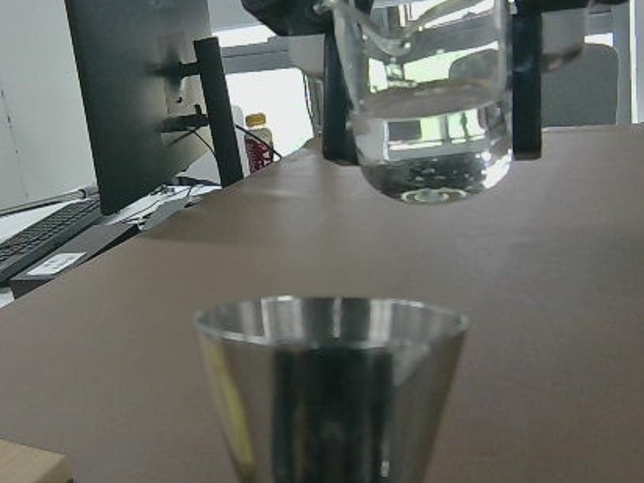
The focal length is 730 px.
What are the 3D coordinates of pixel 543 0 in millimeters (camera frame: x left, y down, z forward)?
(-60, -65, 199)

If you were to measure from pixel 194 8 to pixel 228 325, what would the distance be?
1.221m

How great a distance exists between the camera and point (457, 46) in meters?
0.177

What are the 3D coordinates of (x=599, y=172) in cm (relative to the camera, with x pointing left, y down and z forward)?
(-35.7, -9.0, 96.4)

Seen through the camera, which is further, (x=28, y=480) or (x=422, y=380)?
(x=28, y=480)

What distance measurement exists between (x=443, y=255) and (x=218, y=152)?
1.769ft

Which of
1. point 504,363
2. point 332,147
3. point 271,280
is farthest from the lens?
point 271,280

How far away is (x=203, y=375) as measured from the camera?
57.0cm

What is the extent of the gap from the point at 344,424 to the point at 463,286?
0.581 metres

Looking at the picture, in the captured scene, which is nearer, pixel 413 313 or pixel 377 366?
pixel 377 366

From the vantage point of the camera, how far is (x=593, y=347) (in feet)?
1.786

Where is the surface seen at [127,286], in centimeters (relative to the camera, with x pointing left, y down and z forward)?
(21.1, 4.9, 78.1)

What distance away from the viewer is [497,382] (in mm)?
516

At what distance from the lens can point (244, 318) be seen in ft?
0.500

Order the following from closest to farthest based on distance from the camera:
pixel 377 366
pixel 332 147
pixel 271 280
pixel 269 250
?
pixel 377 366
pixel 332 147
pixel 271 280
pixel 269 250

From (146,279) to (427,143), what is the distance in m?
0.650

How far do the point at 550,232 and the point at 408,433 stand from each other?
70.5 cm

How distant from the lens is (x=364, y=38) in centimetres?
18.2

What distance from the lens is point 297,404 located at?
107 millimetres

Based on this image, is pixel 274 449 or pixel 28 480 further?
pixel 28 480

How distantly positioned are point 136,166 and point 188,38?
12.77 inches

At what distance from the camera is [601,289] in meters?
0.634

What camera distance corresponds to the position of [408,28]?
0.582 feet
